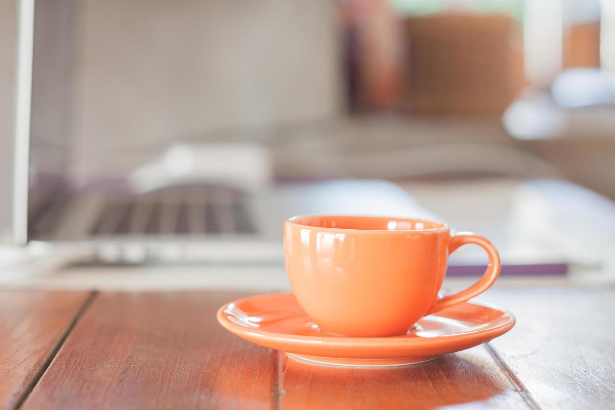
The orange saucer and the laptop keyboard at (152, 214) differ in depth, and the closer of them is the orange saucer.
The real-world length of the coffee cup handle comes to approximately 1.8 in.
The segment joining the orange saucer at (375, 352) and the laptop keyboard at (152, 214) has a length of 19.6 in.
The coffee cup handle has a depth from the camera of 18.3 in.
